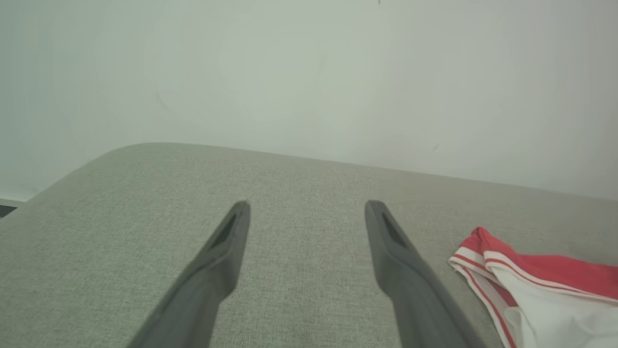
- Give me the depth of pixel (589,260).
- 299mm.
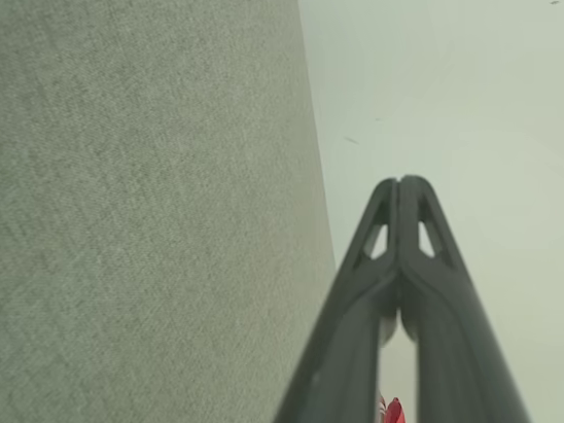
- Give me the depth of pixel (113,140).
- 216mm.
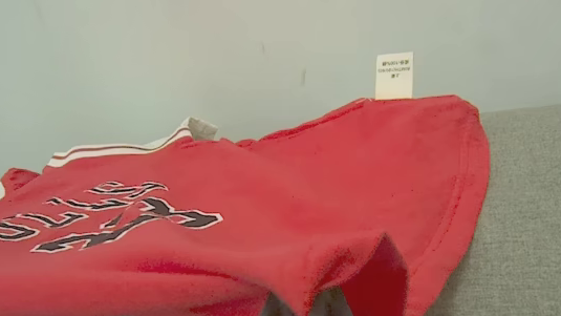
- Give me the depth of pixel (521,167).
- 292mm.
